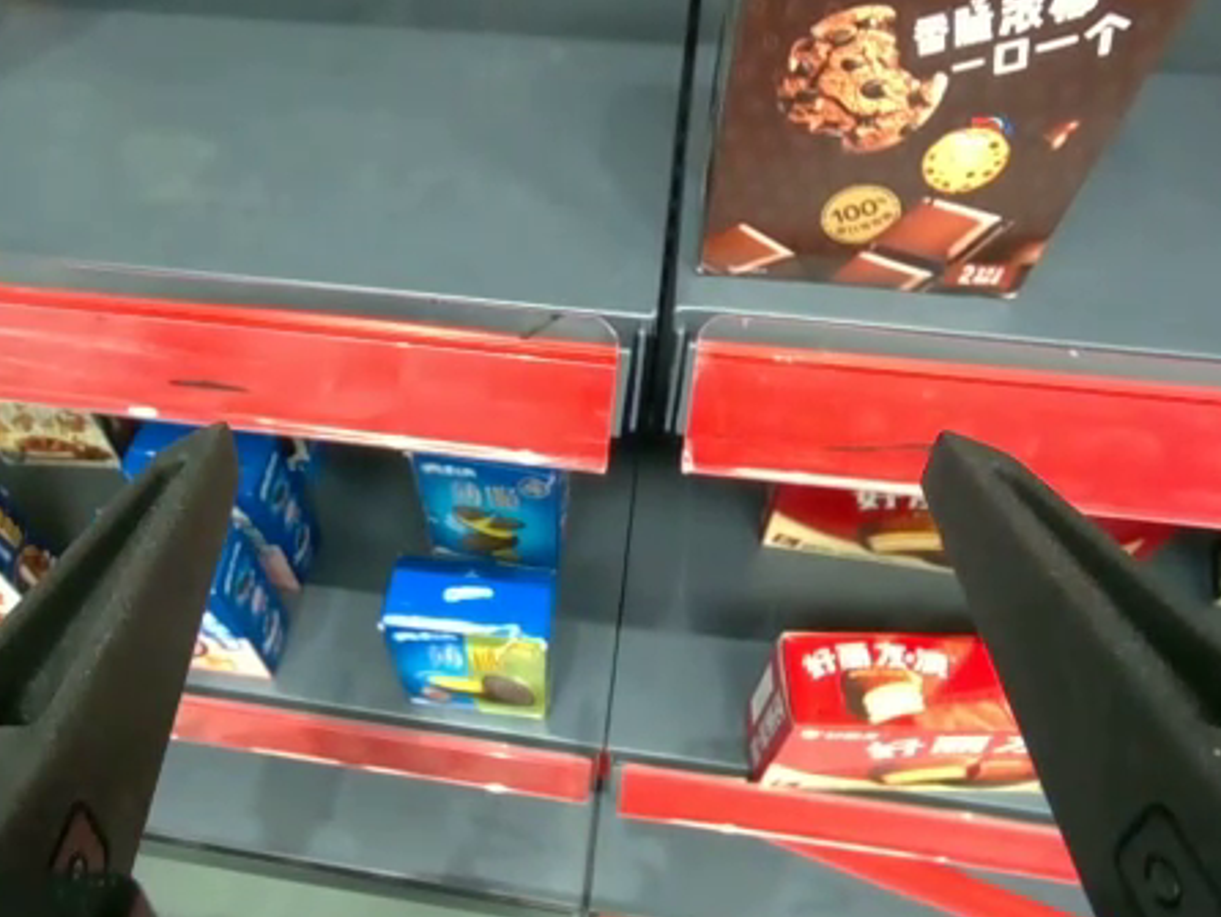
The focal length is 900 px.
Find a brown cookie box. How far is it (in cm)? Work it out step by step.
Location: (1049, 78)
Edge pixels: (715, 143), (1107, 143)
Size in the image = 1107 - 715 = 392 px
Actual size ≈ 9.1 cm
Depth = focal length · actual size / size in the image = 900 · 9.1 / 392 = 20.9 cm
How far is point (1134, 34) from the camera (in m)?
0.188
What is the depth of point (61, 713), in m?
0.075
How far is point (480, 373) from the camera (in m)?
0.280
